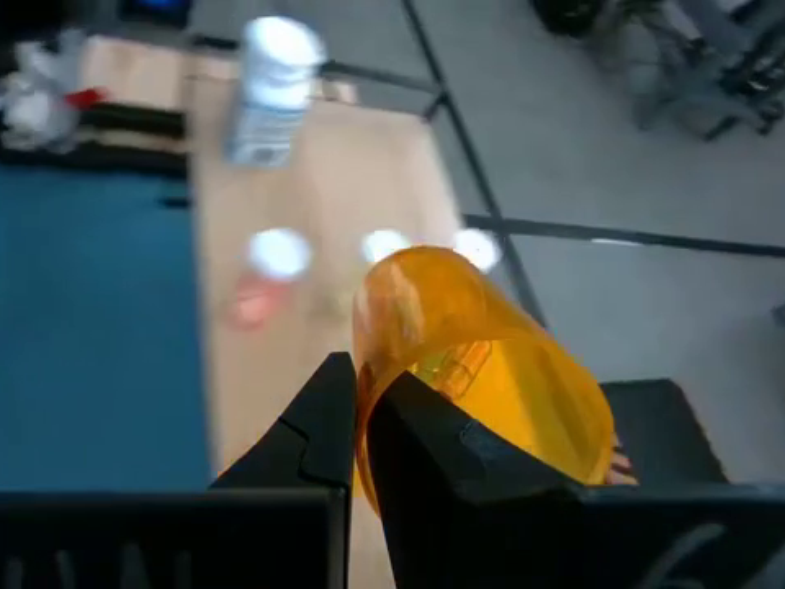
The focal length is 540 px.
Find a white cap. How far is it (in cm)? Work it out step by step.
Position in the image: (280, 251)
Endpoints: (249, 254), (309, 254)
Size in pixels = 309 - 249 = 60 px
Physical size ≈ 2.9 cm
Distance from the camera = focal length · physical size / size in pixels = 540 · 2.9 / 60 = 26.1 cm
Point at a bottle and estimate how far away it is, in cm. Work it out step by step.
Position in the image: (283, 54)
Endpoints: (240, 88), (310, 98)
Size in pixels = √((310 - 240)² + (98 - 88)²) = 71 px
Physical size ≈ 4.1 cm
Distance from the camera = focal length · physical size / size in pixels = 540 · 4.1 / 71 = 31.2 cm
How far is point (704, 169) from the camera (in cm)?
278.9
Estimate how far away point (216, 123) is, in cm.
35.2
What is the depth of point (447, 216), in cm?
39.4
